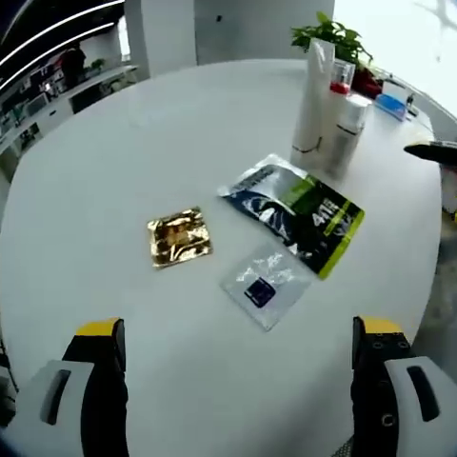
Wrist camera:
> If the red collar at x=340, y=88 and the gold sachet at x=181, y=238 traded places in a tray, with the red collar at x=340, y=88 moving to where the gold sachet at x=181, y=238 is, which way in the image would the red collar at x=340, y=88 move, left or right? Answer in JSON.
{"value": "left"}
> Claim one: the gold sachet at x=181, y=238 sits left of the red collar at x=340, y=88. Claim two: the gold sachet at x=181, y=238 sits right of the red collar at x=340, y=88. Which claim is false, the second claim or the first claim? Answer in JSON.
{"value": "the second claim"}
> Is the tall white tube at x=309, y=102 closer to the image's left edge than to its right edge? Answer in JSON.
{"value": "no"}
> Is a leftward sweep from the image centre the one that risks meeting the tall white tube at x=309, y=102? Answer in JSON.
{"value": "no"}
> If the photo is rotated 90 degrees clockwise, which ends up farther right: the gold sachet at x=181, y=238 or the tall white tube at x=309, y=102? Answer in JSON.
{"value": "the tall white tube"}
